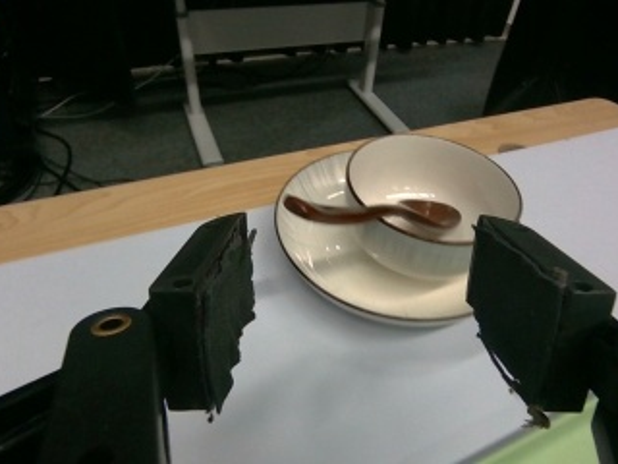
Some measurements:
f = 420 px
Q1. Depth of the spot at pixel (6, 202) from the viewer? I need it in centimeters. Round it.
A1. 128 cm

Q2. Which is farther out, the spot at pixel (66, 223) or the spot at pixel (74, 126)?
A2. The spot at pixel (74, 126)

Q3. Can you measure the spot at pixel (350, 223) to the spoon located at (367, 209)? I need it in centimeters. Round it. If it isn't there, say 'not visible'.
A3. 2 cm

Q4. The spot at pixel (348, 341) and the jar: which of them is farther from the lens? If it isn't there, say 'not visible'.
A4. not visible

